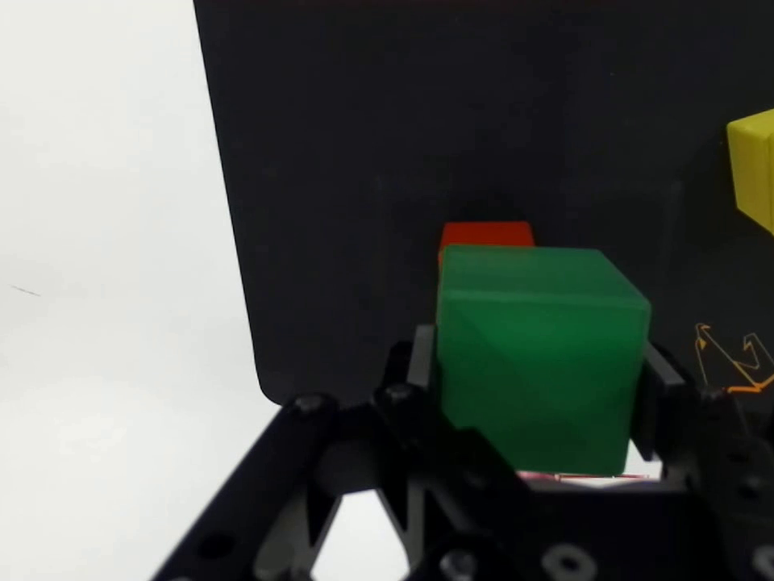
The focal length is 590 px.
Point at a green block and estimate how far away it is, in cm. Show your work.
Location: (543, 311)
Edge pixels: (437, 354), (641, 364)
Size in pixels = sqrt((641 - 437)^2 + (364 - 354)^2) = 204 px
Actual size ≈ 5.1 cm
Depth = focal length * actual size / size in pixels = 590 * 5.1 / 204 = 14.8 cm
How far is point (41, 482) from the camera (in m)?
0.507
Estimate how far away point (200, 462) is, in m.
0.476
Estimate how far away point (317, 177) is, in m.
0.354
